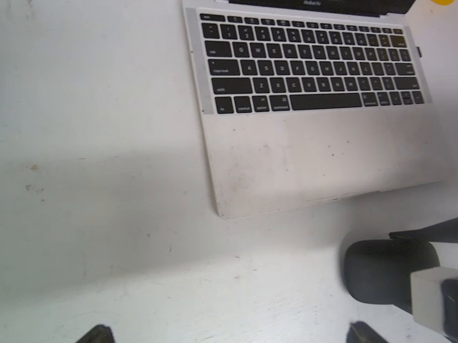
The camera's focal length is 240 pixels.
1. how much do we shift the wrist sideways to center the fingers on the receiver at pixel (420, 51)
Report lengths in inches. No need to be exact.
right: 10 in
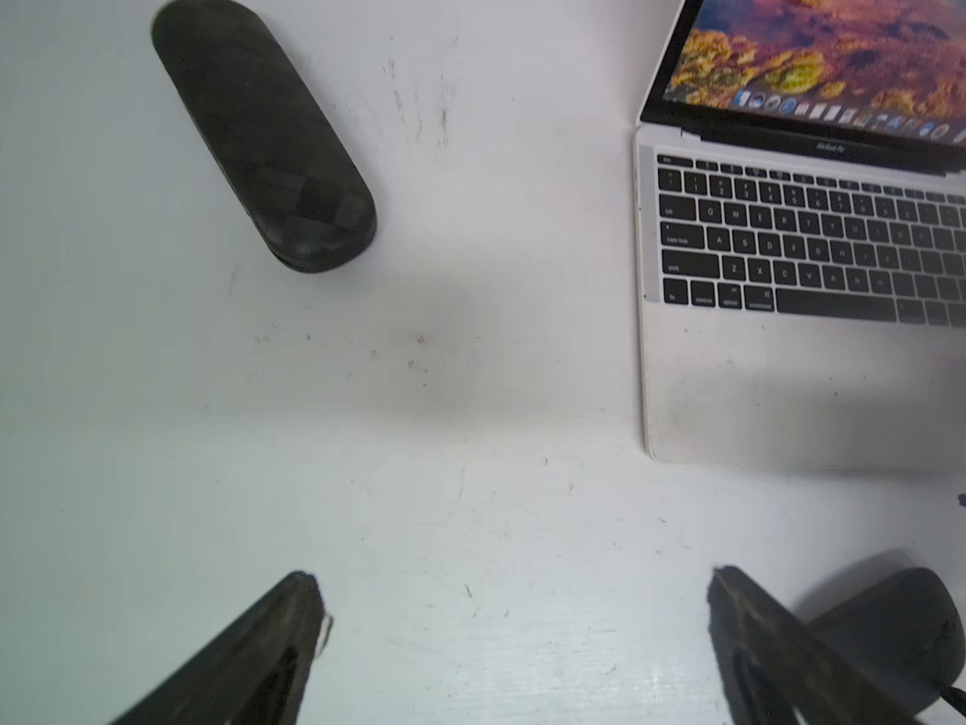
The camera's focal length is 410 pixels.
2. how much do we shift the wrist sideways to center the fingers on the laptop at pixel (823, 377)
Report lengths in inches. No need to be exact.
right: 8 in
